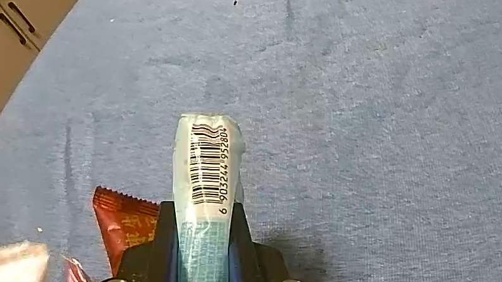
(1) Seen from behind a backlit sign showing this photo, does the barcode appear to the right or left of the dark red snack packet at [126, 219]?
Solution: left
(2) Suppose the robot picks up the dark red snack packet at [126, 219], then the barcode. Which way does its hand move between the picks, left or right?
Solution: right
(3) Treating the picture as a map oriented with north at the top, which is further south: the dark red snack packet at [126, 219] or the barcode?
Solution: the dark red snack packet
